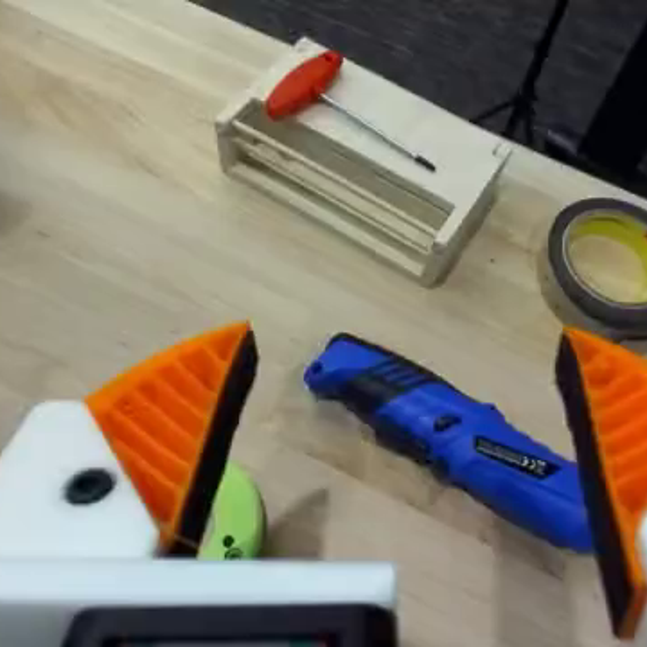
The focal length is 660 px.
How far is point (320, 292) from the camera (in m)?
0.459
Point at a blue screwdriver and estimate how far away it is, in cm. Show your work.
Position in the image: (457, 441)
Opposite edges: (439, 476), (483, 403)
Apparent size = sqrt((483 - 439)^2 + (476 - 403)^2) = 85 px
Real size ≈ 5.1 cm
Distance from the camera = focal length * real size / apparent size = 660 * 5.1 / 85 = 39.6 cm
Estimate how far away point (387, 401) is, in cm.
38.9
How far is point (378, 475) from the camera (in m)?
0.403
